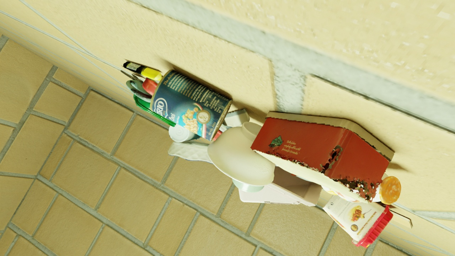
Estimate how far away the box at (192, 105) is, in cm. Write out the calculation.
Edges: (144, 81), (222, 122)
Actual size ~ 18.9 cm
Apparent size = sqrt((222 - 144)**2 + (122 - 81)**2) = 88 px
Focal length ~ 330 px
Distance = focal length * actual size / apparent size = 330 * 18.9 / 88 = 70.9 cm
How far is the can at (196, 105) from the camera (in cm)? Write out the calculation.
Edges: (156, 87), (223, 121)
Actual size ~ 12.1 cm
Apparent size = sqrt((223 - 156)**2 + (121 - 87)**2) = 75 px
Distance = focal length * actual size / apparent size = 330 * 12.1 / 75 = 53.2 cm
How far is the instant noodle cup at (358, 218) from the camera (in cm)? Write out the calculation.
Edges: (332, 195), (380, 233)
Actual size ~ 14.5 cm
Apparent size = sqrt((380 - 332)**2 + (233 - 195)**2) = 61 px
Distance = focal length * actual size / apparent size = 330 * 14.5 / 61 = 78.4 cm
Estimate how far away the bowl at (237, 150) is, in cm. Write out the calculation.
Edges: (213, 164), (274, 164)
Actual size ~ 9.7 cm
Apparent size = 274 - 213 = 61 px
Distance = focal length * actual size / apparent size = 330 * 9.7 / 61 = 52.5 cm
